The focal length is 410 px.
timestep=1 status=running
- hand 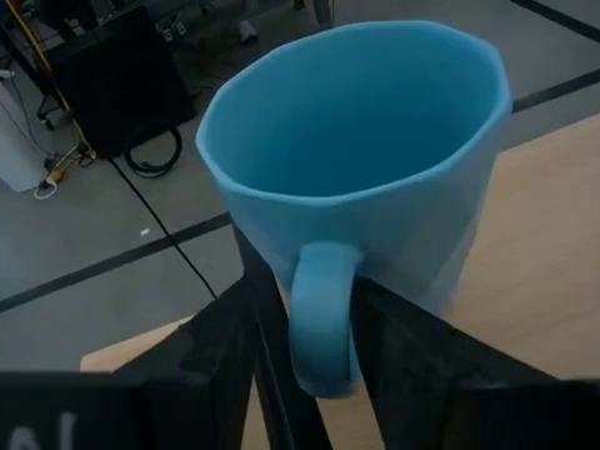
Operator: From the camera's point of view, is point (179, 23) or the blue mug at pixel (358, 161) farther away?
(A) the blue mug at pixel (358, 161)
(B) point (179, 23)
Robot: B
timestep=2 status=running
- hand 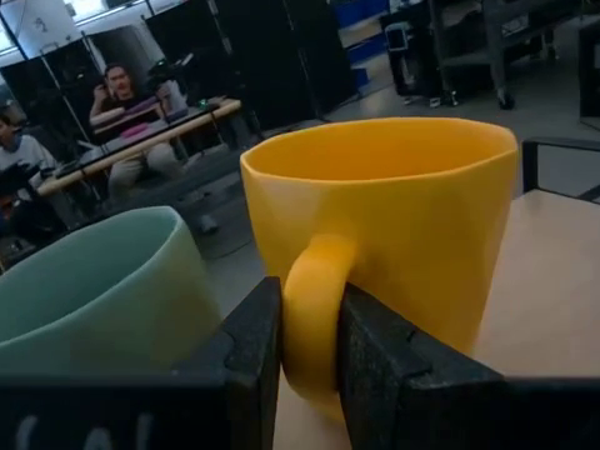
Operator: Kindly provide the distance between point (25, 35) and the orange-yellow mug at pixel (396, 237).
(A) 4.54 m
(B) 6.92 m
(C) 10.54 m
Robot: A
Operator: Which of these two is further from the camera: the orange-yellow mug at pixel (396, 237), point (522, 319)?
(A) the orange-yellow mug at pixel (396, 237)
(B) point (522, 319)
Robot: B
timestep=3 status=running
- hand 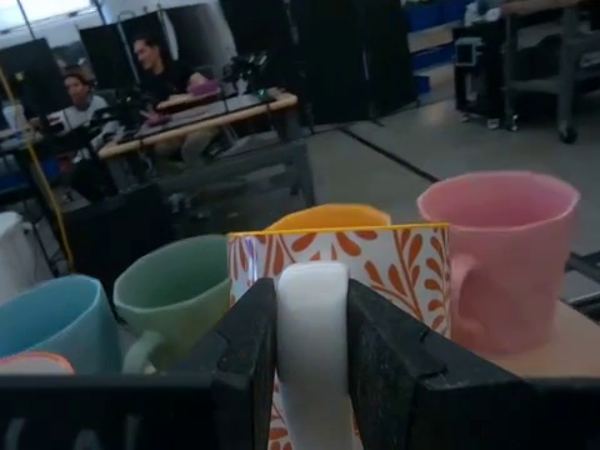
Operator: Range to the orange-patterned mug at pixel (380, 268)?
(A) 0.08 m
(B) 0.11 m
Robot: B
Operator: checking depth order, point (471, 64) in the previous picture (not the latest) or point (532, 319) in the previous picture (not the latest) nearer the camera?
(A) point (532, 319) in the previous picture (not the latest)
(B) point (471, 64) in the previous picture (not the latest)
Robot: A
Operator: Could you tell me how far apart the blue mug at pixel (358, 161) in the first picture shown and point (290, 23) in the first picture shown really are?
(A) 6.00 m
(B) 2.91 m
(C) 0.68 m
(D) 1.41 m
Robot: B
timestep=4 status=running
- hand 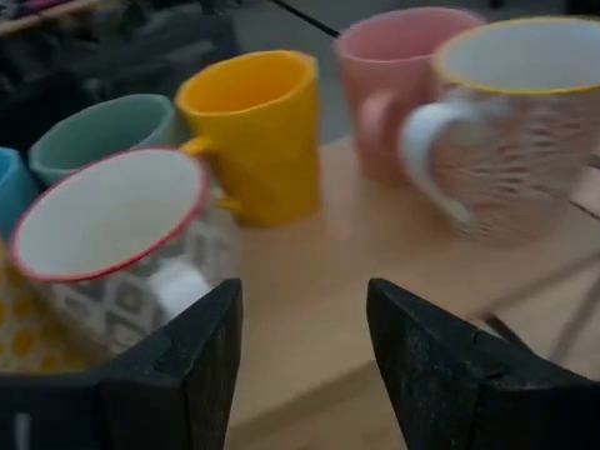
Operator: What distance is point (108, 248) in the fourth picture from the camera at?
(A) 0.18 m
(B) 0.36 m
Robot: A
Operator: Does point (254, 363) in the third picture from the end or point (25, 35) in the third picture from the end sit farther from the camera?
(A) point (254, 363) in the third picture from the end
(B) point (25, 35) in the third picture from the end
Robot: B
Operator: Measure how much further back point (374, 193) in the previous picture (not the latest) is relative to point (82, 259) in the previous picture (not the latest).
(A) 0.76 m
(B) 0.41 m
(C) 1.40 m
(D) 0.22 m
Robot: A
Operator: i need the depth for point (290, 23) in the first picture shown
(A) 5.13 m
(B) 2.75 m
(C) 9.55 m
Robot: B
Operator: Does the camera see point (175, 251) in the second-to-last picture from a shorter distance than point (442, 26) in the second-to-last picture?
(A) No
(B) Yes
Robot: B
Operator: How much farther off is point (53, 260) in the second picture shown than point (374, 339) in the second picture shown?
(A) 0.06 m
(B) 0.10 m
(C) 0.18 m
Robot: B
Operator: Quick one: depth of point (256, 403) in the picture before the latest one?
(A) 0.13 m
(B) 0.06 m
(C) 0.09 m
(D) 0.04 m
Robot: B
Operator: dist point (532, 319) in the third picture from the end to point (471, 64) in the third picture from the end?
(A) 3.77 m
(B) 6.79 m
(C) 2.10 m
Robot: A
